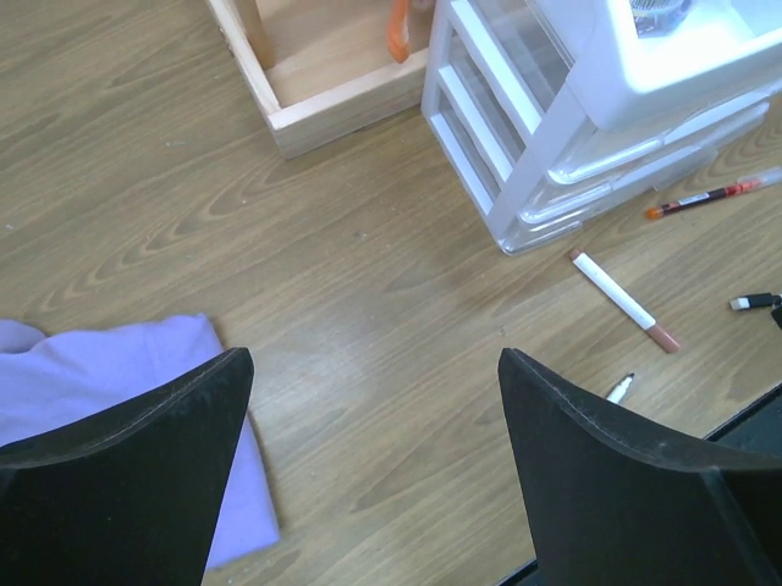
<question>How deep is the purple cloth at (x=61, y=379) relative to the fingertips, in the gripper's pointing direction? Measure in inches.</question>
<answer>3.8 in more.</answer>
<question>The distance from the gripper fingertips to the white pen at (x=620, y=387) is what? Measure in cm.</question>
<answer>32.4 cm in a straight line.</answer>
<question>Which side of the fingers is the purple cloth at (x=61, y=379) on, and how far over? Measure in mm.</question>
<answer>238 mm left.</answer>
